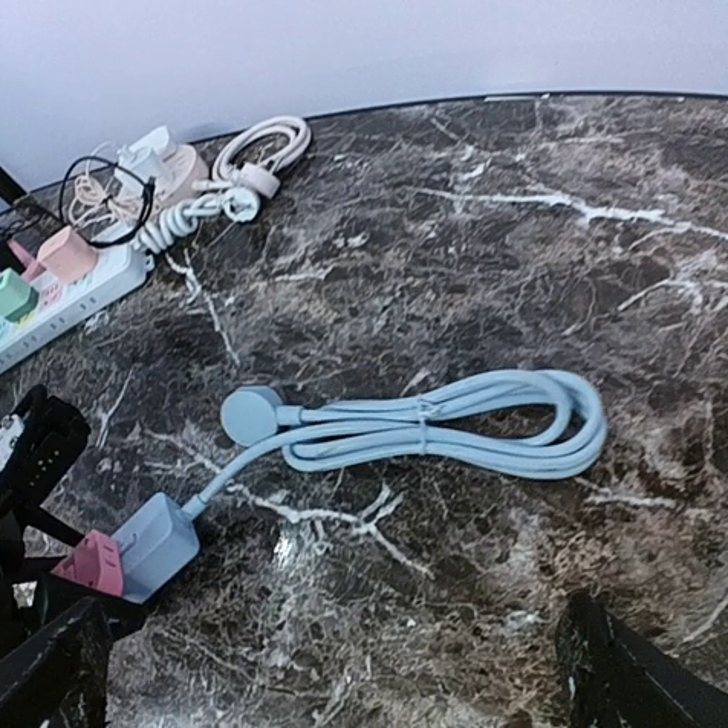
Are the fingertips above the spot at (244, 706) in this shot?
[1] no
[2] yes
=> [2] yes
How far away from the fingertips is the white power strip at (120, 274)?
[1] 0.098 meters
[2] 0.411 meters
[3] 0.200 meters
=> [2] 0.411 meters
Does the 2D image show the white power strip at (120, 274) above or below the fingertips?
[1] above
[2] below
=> [1] above
